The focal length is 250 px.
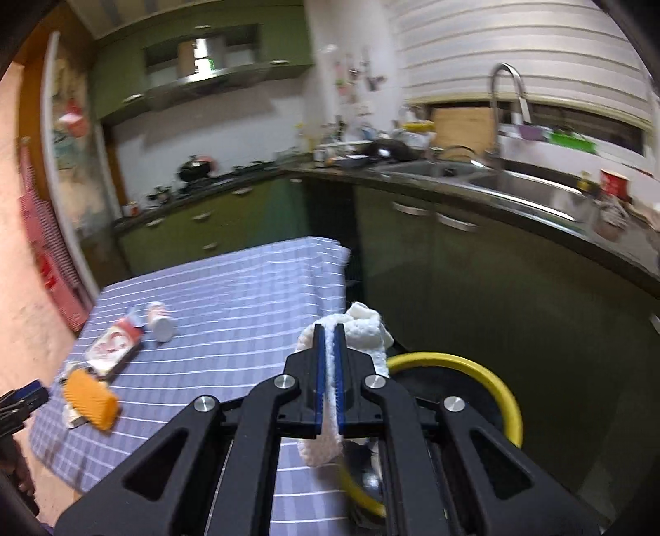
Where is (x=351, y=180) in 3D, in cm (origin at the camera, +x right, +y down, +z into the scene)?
(9.6, -35.3, 96.7)

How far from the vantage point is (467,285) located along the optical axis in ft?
2.054

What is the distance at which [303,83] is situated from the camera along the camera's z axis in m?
1.810

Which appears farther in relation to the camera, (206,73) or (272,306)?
(206,73)

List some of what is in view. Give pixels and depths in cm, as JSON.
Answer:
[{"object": "yellow-rimmed bin", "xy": [501, 386], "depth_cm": 24.4}, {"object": "crumpled white paper towel", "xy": [363, 326], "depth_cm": 13.4}, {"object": "table", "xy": [231, 297], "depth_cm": 45.2}]

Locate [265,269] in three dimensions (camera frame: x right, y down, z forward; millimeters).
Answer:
(-128, 0, 520)

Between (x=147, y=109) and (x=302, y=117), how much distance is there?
1406mm

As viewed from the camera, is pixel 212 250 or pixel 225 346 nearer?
pixel 225 346

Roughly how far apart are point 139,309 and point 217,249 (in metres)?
1.248

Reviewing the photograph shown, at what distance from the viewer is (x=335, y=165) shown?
1.261 metres

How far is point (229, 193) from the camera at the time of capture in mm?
1560

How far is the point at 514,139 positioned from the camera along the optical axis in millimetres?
734

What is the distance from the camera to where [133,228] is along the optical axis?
4.318 feet

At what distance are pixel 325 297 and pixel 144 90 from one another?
185.3cm

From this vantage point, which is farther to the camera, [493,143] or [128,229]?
[128,229]

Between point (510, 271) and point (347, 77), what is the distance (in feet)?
5.679

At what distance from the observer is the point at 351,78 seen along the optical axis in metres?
1.429

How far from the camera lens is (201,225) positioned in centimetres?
154.0
